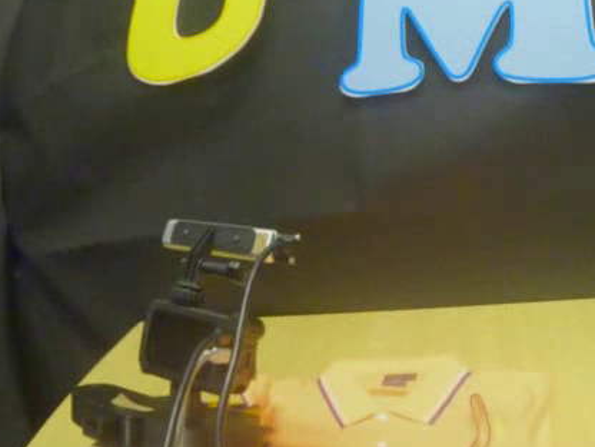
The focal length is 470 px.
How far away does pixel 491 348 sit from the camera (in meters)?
0.50

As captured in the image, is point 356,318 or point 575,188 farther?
point 356,318

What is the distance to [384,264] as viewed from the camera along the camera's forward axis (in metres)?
0.65

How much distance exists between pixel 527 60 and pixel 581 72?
0.07m

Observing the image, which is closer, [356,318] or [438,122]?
[438,122]

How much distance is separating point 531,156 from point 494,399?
35.2 cm

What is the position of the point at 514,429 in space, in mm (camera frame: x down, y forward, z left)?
(214, 341, -185)

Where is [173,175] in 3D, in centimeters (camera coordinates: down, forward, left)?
(-9.1, 72.4, 21.0)

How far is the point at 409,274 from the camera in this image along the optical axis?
640 mm

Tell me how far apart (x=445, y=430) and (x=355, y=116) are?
0.45m

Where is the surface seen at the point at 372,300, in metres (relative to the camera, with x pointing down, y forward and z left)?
(0.130, 0.673, -0.113)

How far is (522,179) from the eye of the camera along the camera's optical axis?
54.5cm

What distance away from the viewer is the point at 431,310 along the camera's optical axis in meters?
0.64

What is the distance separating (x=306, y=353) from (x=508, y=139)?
1.360ft

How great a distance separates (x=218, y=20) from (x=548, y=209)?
0.58 m

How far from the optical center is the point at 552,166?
1.726ft

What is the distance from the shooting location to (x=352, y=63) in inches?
23.01

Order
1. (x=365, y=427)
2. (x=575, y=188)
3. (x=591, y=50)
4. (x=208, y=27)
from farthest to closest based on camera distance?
(x=208, y=27) → (x=575, y=188) → (x=591, y=50) → (x=365, y=427)

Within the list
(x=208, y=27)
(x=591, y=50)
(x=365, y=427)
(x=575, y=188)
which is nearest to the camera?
(x=365, y=427)

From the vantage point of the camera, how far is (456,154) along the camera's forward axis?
565mm

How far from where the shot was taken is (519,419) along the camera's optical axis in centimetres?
35.0

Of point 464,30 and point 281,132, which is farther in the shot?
point 281,132

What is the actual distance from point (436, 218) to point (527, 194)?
12.8 centimetres
